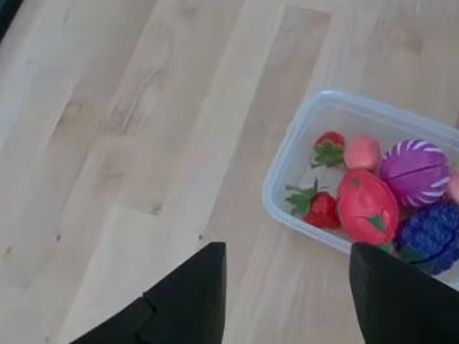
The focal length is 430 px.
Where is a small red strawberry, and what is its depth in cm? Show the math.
Position in the image: (330, 145)
Opposite edges: (327, 166), (330, 131)
Span in pixels = sqrt((330 - 327)^2 + (166 - 131)^2) = 35 px
True span ≈ 3.2 cm
Depth = focal length * true span / span in pixels = 430 * 3.2 / 35 = 39.3 cm
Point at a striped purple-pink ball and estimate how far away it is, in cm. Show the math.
Position in the image: (413, 169)
Opposite edges: (396, 145), (438, 199)
Span in pixels = sqrt((438 - 396)^2 + (199 - 145)^2) = 68 px
True span ≈ 5.2 cm
Depth = focal length * true span / span in pixels = 430 * 5.2 / 68 = 32.9 cm
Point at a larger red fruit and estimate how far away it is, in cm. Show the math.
Position in the image: (368, 204)
Opposite edges: (339, 207), (398, 207)
Span in pixels = 398 - 339 = 59 px
True span ≈ 4.4 cm
Depth = focal length * true span / span in pixels = 430 * 4.4 / 59 = 32.1 cm
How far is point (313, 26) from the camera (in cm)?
42.8
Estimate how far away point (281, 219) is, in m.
0.33
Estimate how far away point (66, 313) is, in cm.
37.8
